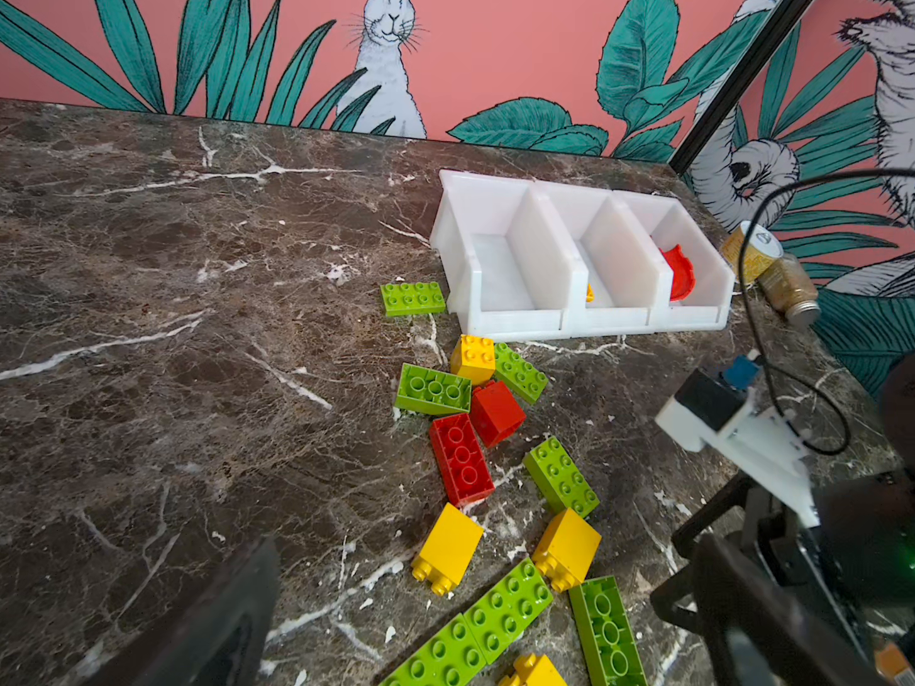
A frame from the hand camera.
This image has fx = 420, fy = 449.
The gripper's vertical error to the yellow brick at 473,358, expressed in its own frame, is 114 mm down.
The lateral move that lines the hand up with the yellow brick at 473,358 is 2 mm to the left.
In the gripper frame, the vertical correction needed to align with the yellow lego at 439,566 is 176 mm down.
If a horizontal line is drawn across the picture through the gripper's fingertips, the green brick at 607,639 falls below it.
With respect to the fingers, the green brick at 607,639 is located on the right.
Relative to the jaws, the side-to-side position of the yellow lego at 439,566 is 25 mm to the left.
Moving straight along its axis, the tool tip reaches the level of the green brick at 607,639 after 107 mm.
